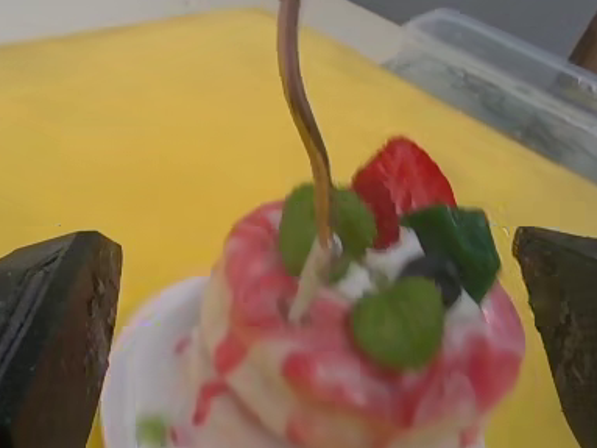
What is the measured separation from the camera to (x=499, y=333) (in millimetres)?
147

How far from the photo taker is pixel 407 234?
0.145m

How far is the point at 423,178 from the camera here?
0.166 metres

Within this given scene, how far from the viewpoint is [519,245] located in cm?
10.0

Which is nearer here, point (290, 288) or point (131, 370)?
point (290, 288)

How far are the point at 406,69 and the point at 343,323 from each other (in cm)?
40.7

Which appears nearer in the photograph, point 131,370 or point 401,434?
point 401,434

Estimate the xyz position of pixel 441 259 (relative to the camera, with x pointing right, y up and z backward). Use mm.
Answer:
(32, -8, -140)

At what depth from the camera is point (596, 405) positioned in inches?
3.21

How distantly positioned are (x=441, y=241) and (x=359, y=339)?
3.3 centimetres

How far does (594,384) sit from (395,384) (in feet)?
0.173

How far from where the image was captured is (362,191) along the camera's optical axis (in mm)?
149

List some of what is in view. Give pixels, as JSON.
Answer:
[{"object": "tan-brown candle", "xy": [296, 85]}]

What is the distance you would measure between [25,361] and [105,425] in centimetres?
11.1

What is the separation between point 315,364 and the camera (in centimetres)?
13.0

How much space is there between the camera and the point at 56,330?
0.066m

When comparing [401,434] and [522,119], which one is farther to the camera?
[522,119]

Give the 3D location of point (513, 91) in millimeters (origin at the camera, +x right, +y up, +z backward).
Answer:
(161, 100, -469)
